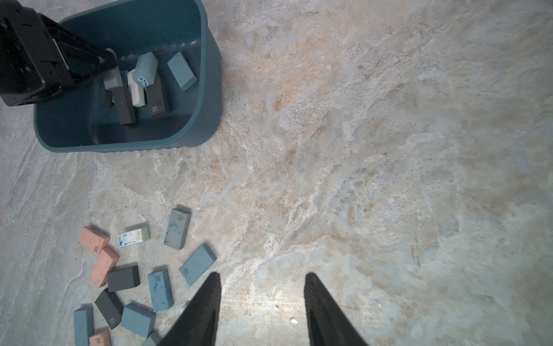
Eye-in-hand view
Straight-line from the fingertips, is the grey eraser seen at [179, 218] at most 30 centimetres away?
yep
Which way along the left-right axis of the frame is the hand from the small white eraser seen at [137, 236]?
right
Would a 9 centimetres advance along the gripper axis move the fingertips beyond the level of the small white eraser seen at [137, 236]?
nope
